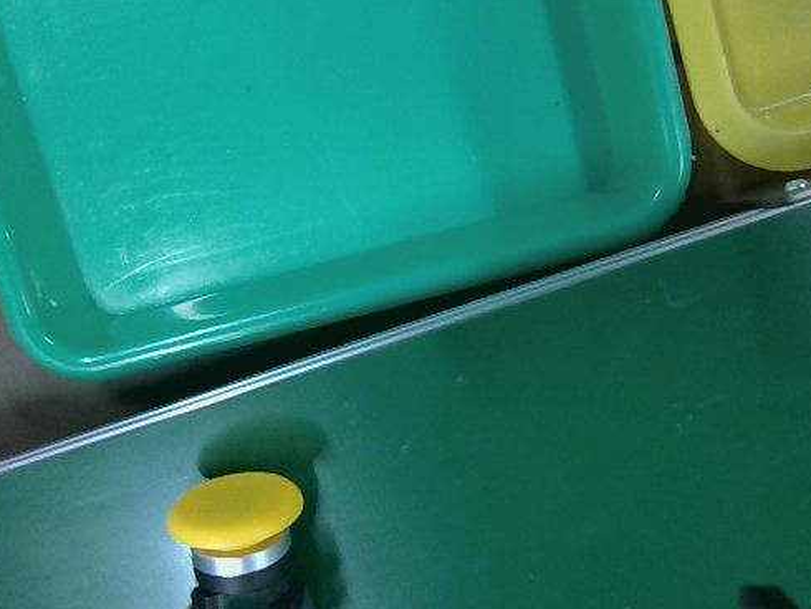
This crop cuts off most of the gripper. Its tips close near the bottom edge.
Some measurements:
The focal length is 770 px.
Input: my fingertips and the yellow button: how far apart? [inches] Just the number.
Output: 3.8
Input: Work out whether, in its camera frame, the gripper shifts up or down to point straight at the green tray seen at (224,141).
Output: up
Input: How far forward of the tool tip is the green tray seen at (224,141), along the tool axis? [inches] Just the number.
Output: 5.7
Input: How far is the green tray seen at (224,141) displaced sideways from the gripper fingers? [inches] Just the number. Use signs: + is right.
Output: -3.7
